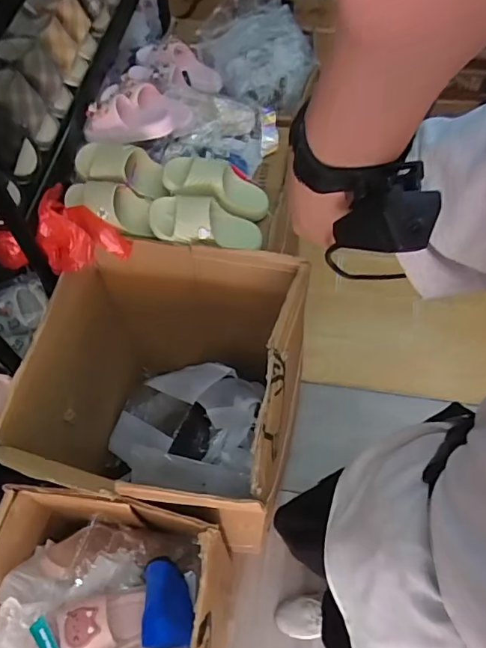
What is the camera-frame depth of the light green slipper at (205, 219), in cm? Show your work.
Opposite edges: (148, 220), (262, 232)
Physical size parallel to the image plane ≈ 24.1 cm
Apparent size = √((262 − 148)² + (232 − 220)²) = 115 px
Focal length ≈ 470 px
Depth = focal length × physical size ÷ apparent size = 470 × 24.1 ÷ 115 = 98.5 cm
